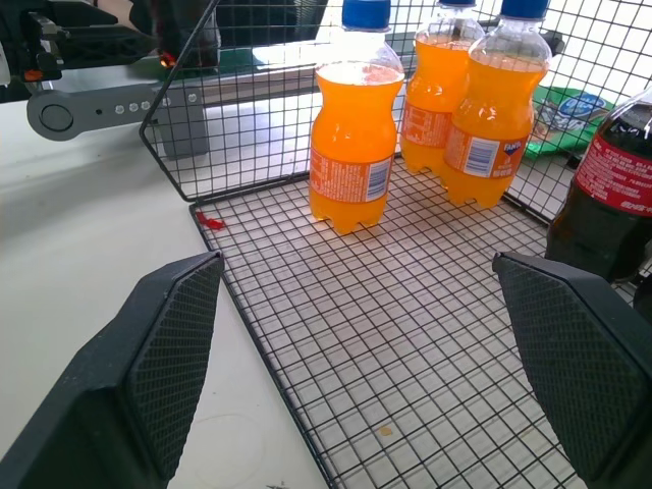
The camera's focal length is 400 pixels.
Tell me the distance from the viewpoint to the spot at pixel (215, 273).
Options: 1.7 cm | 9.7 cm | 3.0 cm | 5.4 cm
9.7 cm
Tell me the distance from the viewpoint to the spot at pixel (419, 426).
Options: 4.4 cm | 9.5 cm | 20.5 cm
20.5 cm
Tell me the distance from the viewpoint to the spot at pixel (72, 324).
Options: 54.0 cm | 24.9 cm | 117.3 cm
24.9 cm
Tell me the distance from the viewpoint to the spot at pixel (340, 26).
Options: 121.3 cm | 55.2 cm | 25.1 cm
25.1 cm
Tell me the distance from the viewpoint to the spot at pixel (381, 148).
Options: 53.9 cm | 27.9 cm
27.9 cm
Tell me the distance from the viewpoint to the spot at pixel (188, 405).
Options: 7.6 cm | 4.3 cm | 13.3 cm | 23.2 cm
7.6 cm
